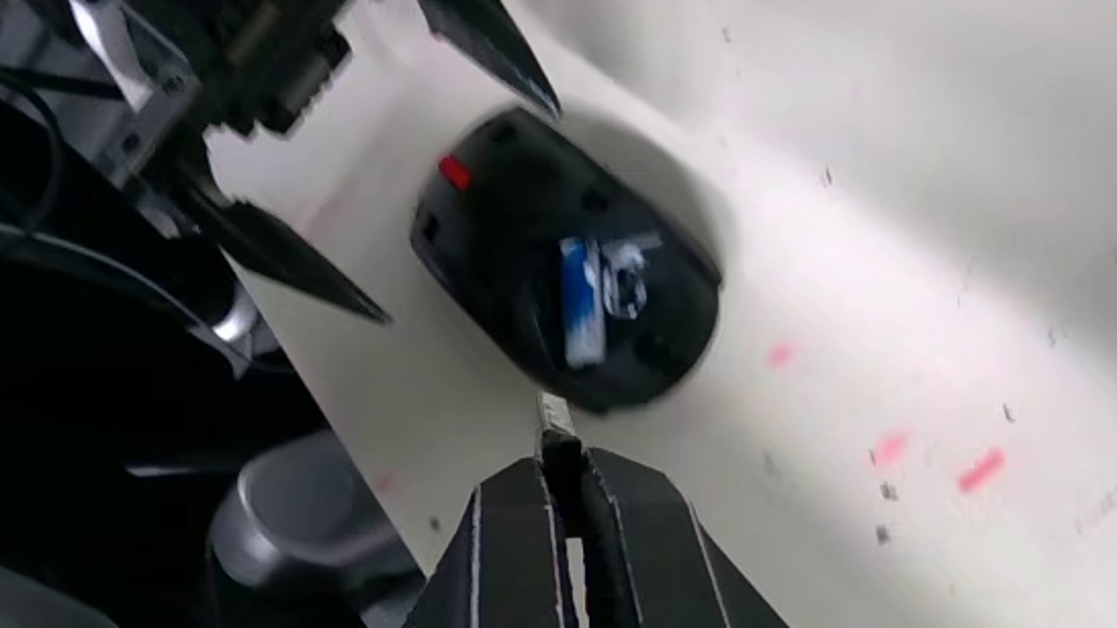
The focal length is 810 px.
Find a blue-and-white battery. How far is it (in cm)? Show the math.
Position in the image: (579, 256)
Edges: (577, 239), (586, 364)
Apparent size = √((586 − 577)² + (364 − 239)²) = 125 px
True size ≈ 3.4 cm
Depth = focal length × true size / apparent size = 810 × 3.4 / 125 = 22.0 cm
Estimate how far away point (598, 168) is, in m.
0.231
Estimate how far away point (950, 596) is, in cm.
18.1
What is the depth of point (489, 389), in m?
0.259
